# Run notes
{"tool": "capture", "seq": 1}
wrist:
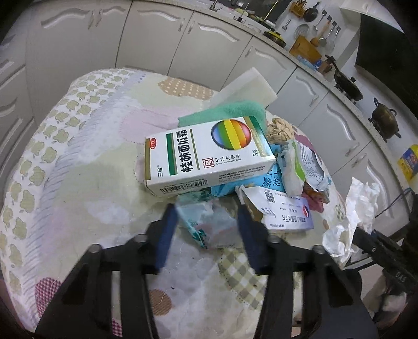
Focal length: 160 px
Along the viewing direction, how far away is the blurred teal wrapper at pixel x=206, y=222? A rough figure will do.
5 inches

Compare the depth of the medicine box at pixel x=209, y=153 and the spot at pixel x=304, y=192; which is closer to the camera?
the medicine box at pixel x=209, y=153

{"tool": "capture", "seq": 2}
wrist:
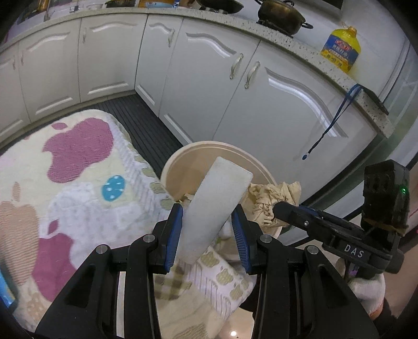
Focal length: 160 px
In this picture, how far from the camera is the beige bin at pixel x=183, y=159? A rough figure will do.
13 inches

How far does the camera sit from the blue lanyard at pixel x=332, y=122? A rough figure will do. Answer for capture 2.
12 inches

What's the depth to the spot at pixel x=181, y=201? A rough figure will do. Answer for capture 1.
5 inches

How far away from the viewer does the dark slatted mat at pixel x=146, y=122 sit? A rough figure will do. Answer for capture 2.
39 inches

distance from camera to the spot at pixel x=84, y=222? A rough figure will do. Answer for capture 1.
4 inches

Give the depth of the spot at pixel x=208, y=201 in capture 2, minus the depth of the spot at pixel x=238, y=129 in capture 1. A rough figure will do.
-1 inch

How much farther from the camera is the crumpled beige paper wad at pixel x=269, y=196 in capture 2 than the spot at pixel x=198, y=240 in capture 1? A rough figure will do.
2 inches

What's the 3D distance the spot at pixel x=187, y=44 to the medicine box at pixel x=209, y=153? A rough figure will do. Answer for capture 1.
47 inches

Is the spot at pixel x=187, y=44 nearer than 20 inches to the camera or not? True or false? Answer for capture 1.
false

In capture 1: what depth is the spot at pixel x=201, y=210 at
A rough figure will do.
5 inches

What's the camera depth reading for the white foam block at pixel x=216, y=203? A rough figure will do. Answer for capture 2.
4 inches

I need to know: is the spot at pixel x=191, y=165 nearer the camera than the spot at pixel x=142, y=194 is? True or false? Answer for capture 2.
false

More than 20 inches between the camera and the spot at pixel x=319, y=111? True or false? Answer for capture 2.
false

